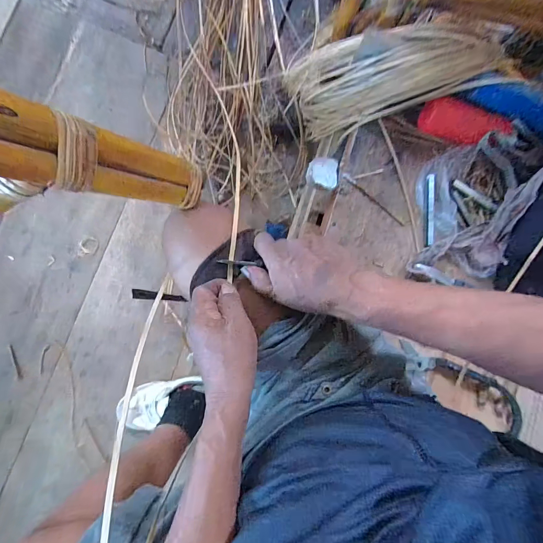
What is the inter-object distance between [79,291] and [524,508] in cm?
82.1

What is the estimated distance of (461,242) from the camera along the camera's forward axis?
0.53 meters

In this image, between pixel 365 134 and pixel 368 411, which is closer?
pixel 368 411

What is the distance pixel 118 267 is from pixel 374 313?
647 mm

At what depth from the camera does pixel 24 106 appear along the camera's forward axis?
21.1 cm

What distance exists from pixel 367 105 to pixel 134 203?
1.796 ft

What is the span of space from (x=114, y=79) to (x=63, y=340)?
0.63 m

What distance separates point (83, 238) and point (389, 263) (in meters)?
0.67

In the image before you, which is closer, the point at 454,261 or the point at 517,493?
the point at 517,493

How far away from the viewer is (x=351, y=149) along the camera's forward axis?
53.8 centimetres

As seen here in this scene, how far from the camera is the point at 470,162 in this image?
52.5 centimetres

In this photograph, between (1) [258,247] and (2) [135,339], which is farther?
(2) [135,339]

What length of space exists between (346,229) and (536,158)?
30.6 centimetres

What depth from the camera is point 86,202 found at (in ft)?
2.54

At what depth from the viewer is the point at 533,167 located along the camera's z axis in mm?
511

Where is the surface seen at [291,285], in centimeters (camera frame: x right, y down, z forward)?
(2.0, 1.4, 32.8)

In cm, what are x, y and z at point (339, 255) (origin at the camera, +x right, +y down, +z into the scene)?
(7.0, -1.7, 34.0)

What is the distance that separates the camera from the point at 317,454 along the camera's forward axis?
11.55 inches

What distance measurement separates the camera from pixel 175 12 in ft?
2.73

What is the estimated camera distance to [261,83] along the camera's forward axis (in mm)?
790

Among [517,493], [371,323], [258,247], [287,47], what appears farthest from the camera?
[287,47]

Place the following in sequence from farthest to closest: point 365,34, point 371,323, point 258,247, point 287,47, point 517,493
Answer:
1. point 287,47
2. point 365,34
3. point 258,247
4. point 371,323
5. point 517,493

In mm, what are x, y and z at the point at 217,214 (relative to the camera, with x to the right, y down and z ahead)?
(-63, -67, 388)
